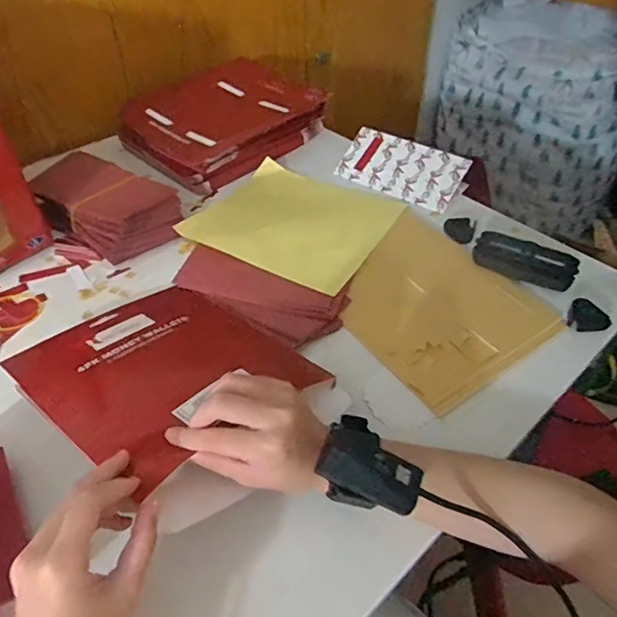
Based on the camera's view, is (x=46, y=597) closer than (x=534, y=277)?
Yes

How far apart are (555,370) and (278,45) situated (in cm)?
83.1

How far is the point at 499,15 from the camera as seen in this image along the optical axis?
52.08 inches

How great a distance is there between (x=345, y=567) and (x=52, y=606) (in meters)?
0.20

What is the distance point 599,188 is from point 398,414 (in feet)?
4.12

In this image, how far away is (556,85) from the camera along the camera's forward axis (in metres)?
1.25

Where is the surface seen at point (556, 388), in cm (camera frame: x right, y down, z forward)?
(23.4, 7.5, 49.0)

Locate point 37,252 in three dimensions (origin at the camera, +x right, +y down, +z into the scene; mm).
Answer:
(-319, -66, 612)

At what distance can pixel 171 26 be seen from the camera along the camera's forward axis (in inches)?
33.35

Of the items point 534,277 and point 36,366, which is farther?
point 534,277

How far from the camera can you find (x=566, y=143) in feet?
4.37

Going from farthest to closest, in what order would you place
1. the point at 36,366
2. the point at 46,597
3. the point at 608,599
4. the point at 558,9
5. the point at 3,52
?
the point at 558,9 → the point at 3,52 → the point at 36,366 → the point at 608,599 → the point at 46,597

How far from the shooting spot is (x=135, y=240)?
0.60m

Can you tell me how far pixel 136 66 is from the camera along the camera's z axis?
2.706 feet

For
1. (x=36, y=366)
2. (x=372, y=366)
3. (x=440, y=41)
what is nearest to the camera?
(x=36, y=366)

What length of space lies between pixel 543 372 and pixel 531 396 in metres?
0.03

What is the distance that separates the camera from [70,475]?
0.40 metres

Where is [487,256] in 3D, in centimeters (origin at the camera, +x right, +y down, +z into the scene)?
(20.7, -5.9, 60.0)

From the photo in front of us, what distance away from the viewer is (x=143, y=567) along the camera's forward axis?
304mm

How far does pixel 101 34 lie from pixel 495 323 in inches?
26.97

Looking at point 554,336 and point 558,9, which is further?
point 558,9

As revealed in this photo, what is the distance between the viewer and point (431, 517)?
38.7cm

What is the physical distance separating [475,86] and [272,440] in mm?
1341
